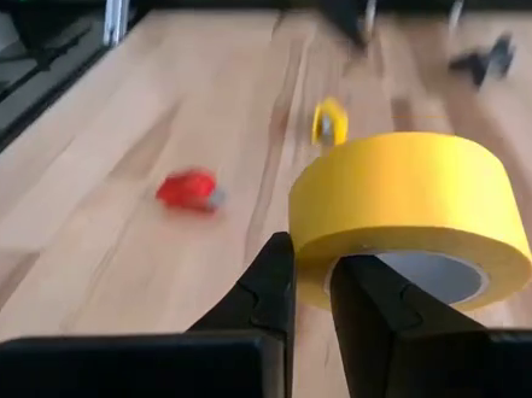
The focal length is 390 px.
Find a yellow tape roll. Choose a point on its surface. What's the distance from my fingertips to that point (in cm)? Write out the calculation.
Where the fingertips would meet: pixel (317, 248), depth ≈ 10.9 cm
Yellow tape roll: pixel (404, 198), depth ≈ 8.3 cm
Ahead = object depth - fingertip depth = 8.3 - 10.9 = -2.6 cm
Right of the fingertips ≈ 1.6 cm
Down from the fingertips ≈ -1.5 cm
Straight-line distance = √(ahead² + right² + down²) = √((-2.6)² + 1.6² + (-1.5)²) = 3.4 cm
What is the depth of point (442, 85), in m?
0.37
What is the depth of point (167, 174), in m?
0.30
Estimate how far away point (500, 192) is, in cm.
9.4
